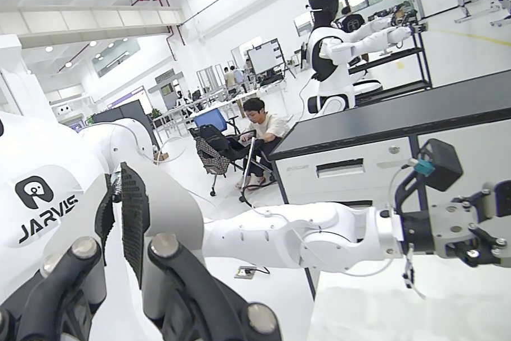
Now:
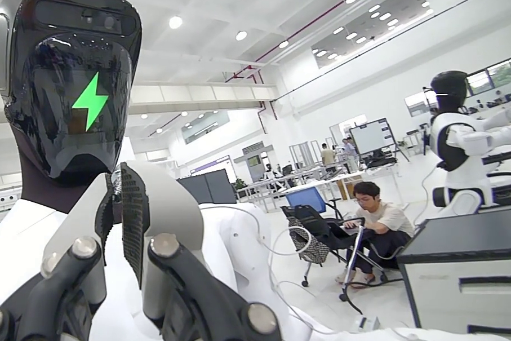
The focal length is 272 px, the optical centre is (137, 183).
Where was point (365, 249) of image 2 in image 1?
[257, 157]
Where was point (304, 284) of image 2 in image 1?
[212, 194]
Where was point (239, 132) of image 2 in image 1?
[151, 60]
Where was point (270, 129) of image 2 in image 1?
[179, 55]
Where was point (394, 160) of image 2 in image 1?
[282, 77]
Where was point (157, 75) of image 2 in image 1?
out of view
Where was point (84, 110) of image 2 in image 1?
out of view
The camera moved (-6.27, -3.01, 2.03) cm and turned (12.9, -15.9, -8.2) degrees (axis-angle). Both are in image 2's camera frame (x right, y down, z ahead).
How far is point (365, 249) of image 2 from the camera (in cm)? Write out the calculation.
Same point in image 1: (257, 157)
Lens distortion: too large to triangulate
Depth ~ 173.6 cm
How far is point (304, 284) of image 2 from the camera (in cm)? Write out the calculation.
Same point in image 1: (212, 194)
Lens distortion: too large to triangulate
Depth ~ 240.8 cm
